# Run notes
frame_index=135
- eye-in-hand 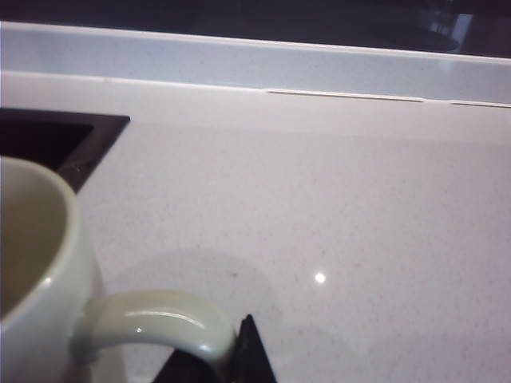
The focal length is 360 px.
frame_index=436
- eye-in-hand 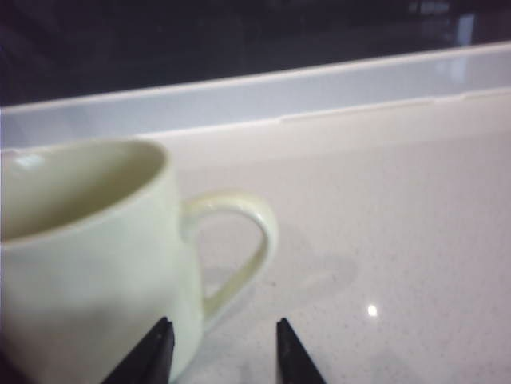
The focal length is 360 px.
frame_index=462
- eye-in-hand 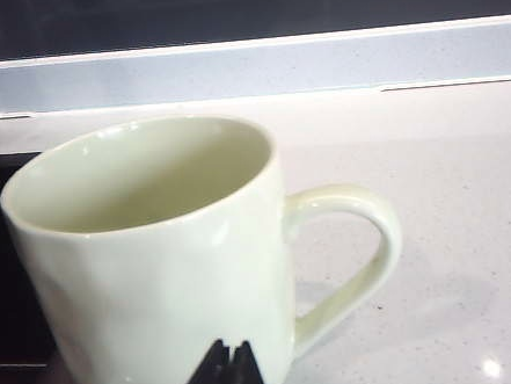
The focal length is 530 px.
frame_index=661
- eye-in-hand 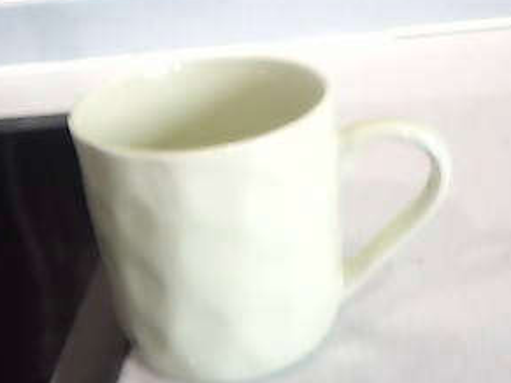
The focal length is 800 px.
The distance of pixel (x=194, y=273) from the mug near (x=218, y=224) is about 20 mm.
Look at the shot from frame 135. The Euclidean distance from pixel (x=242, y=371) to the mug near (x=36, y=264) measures 79 mm.
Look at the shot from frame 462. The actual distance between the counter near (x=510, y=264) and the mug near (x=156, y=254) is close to 180 mm.
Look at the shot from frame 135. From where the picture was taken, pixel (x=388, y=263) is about 219 mm away.
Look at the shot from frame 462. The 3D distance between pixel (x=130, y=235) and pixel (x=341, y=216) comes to 184 mm.
